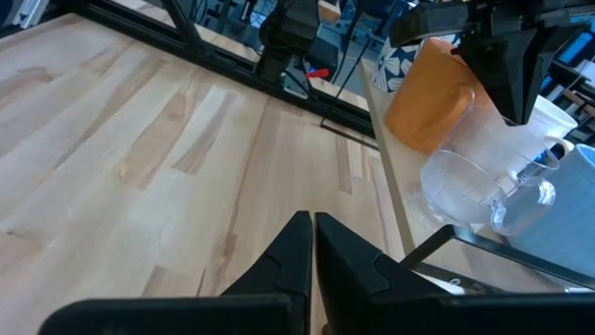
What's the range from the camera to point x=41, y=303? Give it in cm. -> 23.9 cm
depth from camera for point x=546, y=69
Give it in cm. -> 25.9 cm
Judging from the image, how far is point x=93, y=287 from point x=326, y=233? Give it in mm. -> 258 mm
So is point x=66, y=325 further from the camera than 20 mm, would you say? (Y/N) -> Y
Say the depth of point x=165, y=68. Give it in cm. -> 55.3 cm
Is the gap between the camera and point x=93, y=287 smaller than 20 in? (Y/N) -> Y
